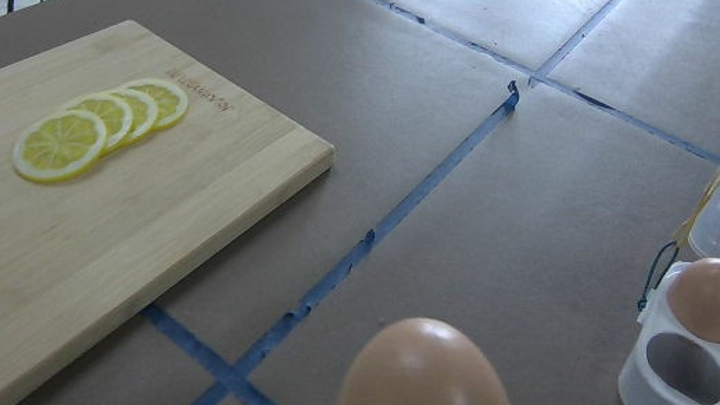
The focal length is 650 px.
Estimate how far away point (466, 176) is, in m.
0.488
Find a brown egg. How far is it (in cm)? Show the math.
Location: (421, 382)
Opposite edges: (346, 377), (497, 377)
Span in pixels = 497 - 346 = 151 px
Real span ≈ 3.6 cm
Depth = focal length * real span / span in pixels = 650 * 3.6 / 151 = 15.5 cm
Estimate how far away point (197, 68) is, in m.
0.520
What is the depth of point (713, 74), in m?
0.667
